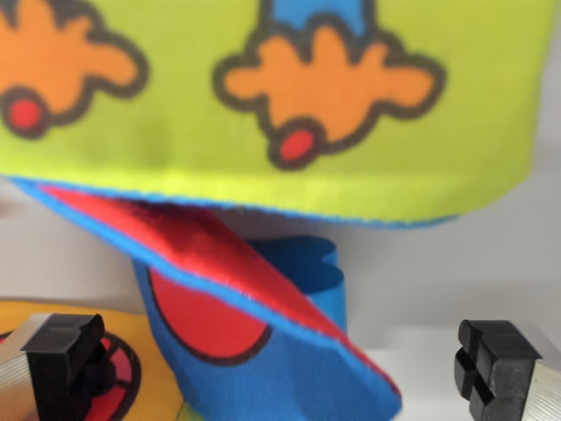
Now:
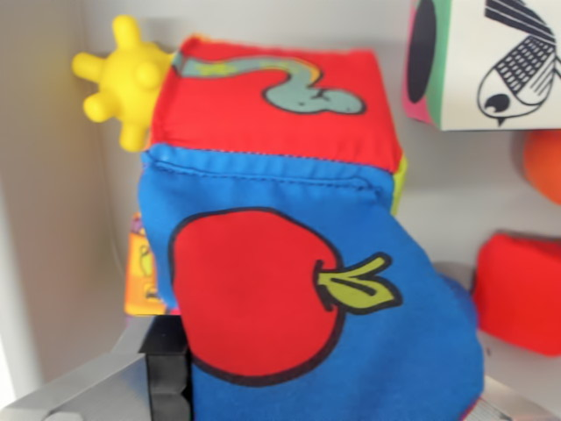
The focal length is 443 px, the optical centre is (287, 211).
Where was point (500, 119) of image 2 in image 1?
out of view
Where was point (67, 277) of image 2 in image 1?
out of view
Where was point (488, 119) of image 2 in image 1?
out of view
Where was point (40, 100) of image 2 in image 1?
out of view
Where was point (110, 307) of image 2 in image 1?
out of view
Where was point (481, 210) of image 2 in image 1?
out of view
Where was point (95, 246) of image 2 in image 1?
out of view
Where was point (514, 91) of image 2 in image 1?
out of view
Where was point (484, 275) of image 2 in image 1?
out of view
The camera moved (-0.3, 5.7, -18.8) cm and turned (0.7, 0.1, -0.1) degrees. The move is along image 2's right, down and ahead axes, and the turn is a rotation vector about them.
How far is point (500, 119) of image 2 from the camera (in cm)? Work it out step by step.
Match in image 1: out of view, so can't triangulate
Depth ~ 23.5 cm
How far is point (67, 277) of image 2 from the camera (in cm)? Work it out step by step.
Match in image 1: out of view, so can't triangulate
Depth ~ 27.3 cm
